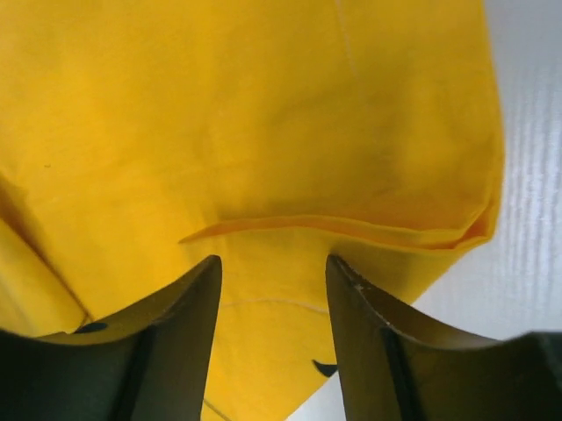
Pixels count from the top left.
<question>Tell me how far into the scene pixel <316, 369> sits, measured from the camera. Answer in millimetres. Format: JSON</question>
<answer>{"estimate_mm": 179}</answer>
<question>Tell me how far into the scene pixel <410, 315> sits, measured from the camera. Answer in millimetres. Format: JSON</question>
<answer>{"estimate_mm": 83}</answer>
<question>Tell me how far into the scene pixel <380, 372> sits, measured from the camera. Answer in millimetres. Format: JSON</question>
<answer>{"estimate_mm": 70}</answer>
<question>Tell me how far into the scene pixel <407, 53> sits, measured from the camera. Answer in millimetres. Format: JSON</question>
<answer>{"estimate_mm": 115}</answer>
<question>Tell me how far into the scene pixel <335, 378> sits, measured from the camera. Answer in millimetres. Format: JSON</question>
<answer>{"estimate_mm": 183}</answer>
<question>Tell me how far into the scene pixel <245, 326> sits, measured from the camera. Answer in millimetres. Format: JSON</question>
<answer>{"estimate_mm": 184}</answer>
